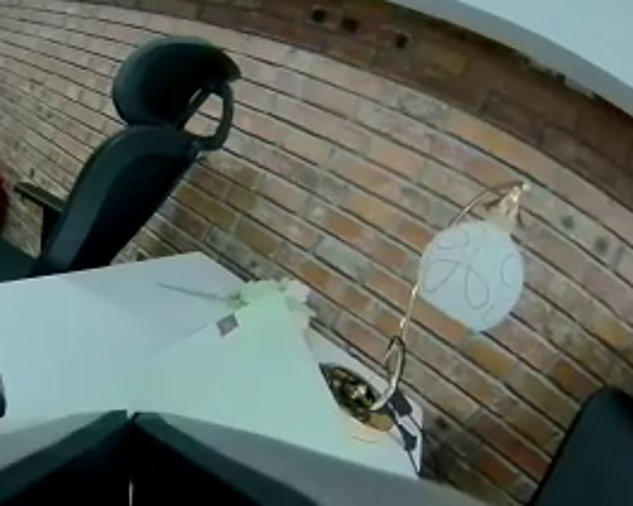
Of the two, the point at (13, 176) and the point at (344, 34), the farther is the point at (13, 176).
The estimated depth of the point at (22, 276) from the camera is 75.9 centimeters.
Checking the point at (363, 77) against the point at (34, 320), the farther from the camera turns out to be the point at (363, 77).
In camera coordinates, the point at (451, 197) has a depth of 78.3 centimeters.
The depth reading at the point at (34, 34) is 98.5 centimeters.
